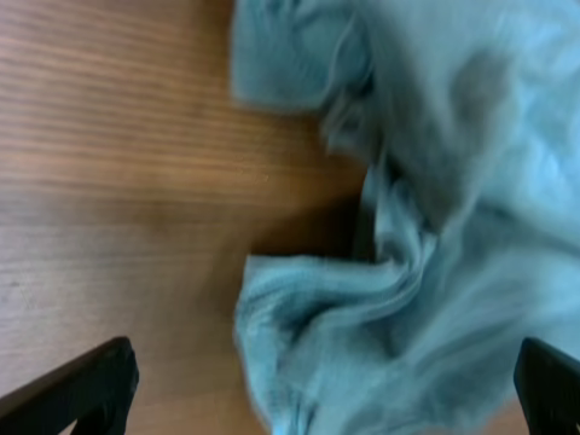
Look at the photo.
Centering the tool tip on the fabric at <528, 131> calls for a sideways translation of 0.074 m right.
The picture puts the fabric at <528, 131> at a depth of 0.144 m.
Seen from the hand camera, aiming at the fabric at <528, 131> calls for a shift up.
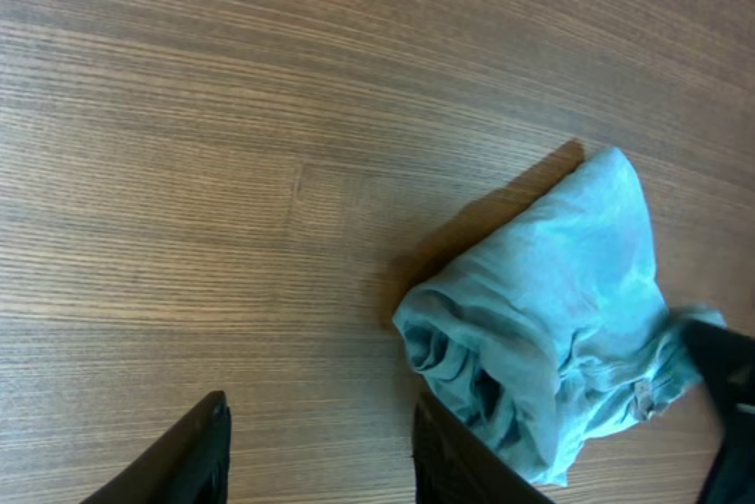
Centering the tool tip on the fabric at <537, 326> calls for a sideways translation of 0.131 m right.
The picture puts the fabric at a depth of 0.278 m.
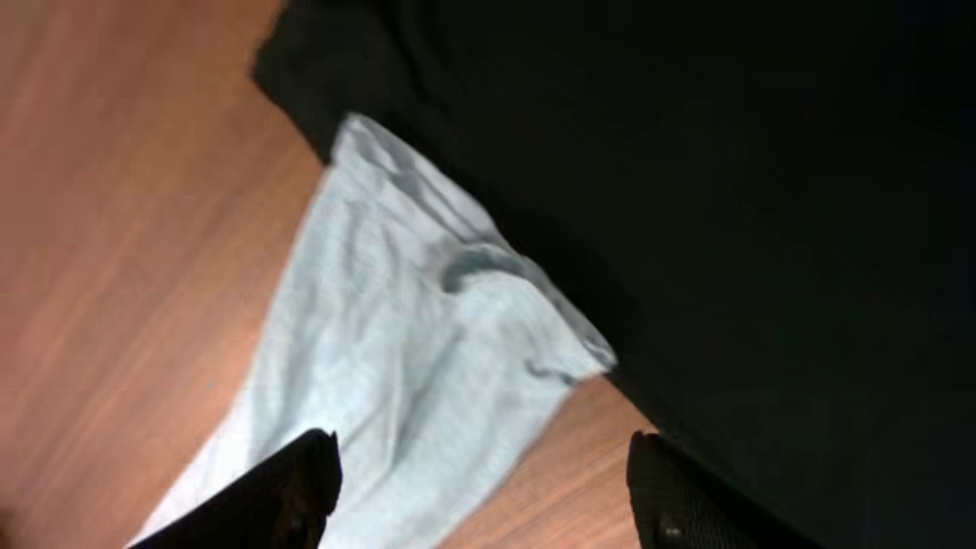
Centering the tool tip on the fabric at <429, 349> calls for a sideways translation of 0.033 m left.
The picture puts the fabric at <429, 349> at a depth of 0.293 m.
